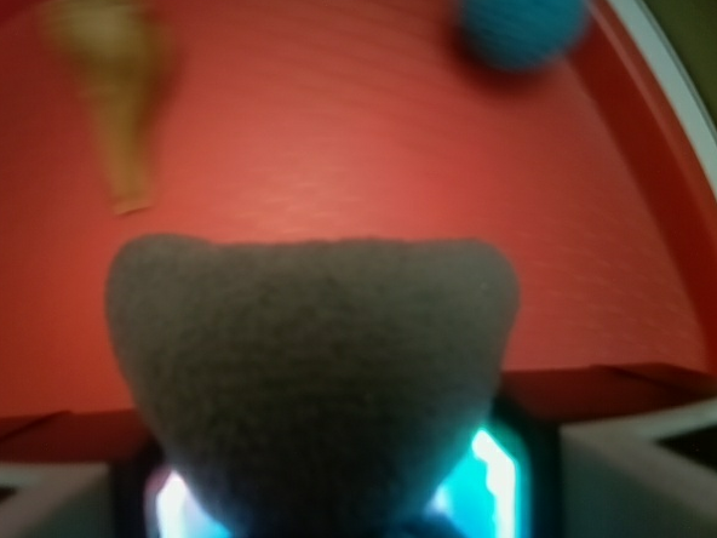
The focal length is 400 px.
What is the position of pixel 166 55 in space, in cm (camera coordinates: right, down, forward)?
(-6.2, -7.0, 12.3)

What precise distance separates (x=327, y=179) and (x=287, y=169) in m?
0.01

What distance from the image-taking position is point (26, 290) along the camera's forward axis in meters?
0.11

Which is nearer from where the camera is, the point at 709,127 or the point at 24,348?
the point at 24,348

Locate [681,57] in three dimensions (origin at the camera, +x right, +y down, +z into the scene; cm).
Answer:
(12.6, -8.2, 14.6)

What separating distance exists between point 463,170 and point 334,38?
6.2 centimetres

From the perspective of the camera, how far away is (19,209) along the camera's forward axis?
4.51 inches

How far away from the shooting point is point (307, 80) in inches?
5.12

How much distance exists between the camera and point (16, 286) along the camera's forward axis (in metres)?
0.11

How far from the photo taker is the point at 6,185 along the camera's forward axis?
0.11 m

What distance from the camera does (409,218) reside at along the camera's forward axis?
0.434ft

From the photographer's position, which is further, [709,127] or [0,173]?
[709,127]

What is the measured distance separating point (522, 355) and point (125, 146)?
0.15m

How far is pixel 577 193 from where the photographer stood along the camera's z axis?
0.461 ft

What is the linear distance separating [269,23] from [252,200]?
6.0 cm

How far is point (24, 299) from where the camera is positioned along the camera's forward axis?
0.373 feet
